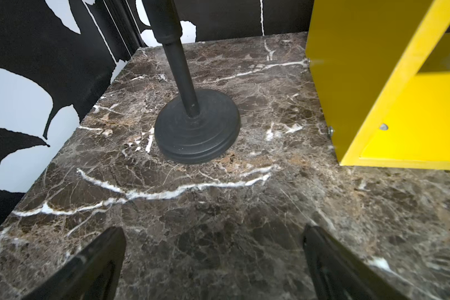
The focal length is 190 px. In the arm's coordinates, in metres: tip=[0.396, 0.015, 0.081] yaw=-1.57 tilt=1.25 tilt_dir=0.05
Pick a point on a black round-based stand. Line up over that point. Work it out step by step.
Black round-based stand: pixel (198, 121)
Spot straight below the gripper: (226, 264)
Offset right in the image ≈ -0.023 m
Offset up in the image ≈ 0.127 m
Image right, in the arm's axes = (cos(yaw), sin(yaw)) = (cos(-1.57), sin(-1.57)) = (0.001, -1.000)
Image up, in the arm's axes = (-sin(yaw), cos(yaw)) = (1.000, 0.001)
Move = offset right × image right + offset up × image up = -0.023 × (0.001, -1.000) + 0.127 × (1.000, 0.001) = (0.127, 0.023) m
Goal = tip + move = (0.396, 0.015) + (0.127, 0.023) = (0.523, 0.038) m
Distance to move = √(0.127² + 0.023²) = 0.129 m
Already lined up (within 0.02 m)? 0.129 ≥ 0.02, so no
